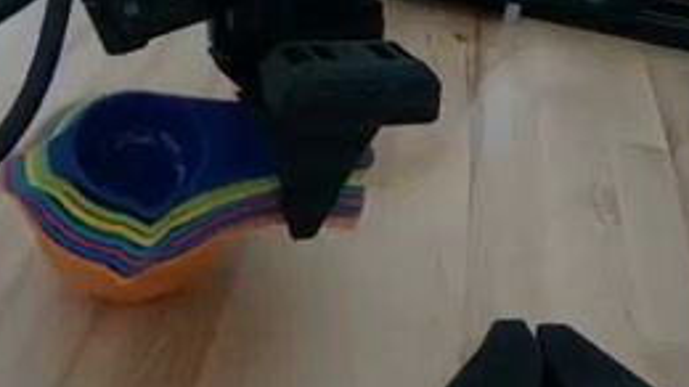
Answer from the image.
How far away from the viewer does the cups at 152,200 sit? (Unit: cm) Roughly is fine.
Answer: 37 cm
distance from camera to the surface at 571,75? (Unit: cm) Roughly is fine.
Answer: 63 cm
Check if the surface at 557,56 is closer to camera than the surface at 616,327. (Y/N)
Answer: N
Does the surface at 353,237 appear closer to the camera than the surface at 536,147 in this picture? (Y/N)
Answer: Y
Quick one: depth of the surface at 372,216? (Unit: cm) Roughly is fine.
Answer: 47 cm
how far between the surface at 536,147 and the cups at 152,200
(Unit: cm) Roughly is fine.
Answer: 27 cm
